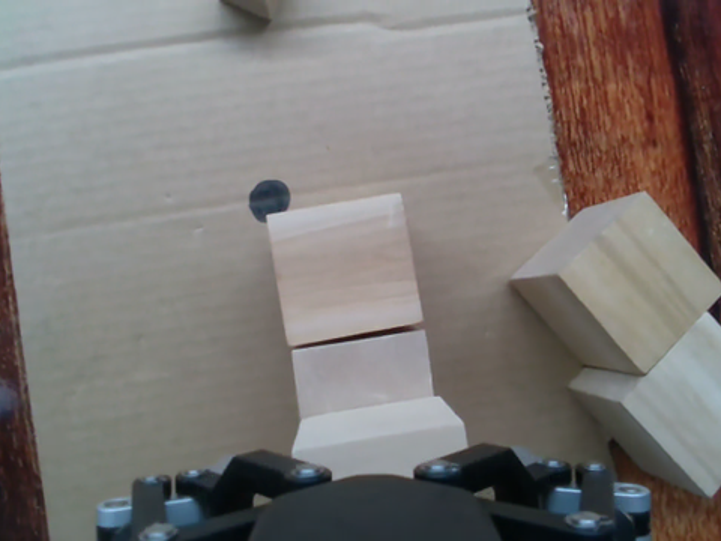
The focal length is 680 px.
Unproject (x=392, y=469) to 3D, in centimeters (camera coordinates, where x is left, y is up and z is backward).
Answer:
(-1.1, -6.9, -23.6)

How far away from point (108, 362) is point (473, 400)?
18.9 cm

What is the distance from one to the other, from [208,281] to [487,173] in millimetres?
158

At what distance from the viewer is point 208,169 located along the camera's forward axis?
35.6cm

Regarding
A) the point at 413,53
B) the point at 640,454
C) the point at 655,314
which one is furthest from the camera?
the point at 413,53

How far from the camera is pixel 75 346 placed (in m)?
0.35

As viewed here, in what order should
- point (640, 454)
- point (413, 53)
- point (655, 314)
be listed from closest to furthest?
1. point (655, 314)
2. point (640, 454)
3. point (413, 53)

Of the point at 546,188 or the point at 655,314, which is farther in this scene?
the point at 546,188

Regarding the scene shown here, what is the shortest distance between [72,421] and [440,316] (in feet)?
0.64

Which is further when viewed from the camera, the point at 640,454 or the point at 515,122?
the point at 515,122

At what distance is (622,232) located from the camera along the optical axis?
30.2 cm

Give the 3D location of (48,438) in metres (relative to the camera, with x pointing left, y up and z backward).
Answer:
(0.158, -0.085, -0.352)

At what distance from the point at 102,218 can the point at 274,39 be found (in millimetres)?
129

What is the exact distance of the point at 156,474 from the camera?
0.35 meters

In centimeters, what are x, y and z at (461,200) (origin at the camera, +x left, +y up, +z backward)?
(-5.4, 3.7, -36.0)

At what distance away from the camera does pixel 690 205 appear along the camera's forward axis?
1.209 feet

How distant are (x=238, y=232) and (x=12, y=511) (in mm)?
181

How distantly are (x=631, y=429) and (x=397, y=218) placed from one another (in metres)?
0.15

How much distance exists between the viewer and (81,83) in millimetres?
358

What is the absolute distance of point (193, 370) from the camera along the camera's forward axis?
353mm

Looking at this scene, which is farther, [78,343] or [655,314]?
[78,343]

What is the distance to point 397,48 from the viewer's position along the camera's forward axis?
1.186 feet

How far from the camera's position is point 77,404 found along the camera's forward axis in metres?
0.35
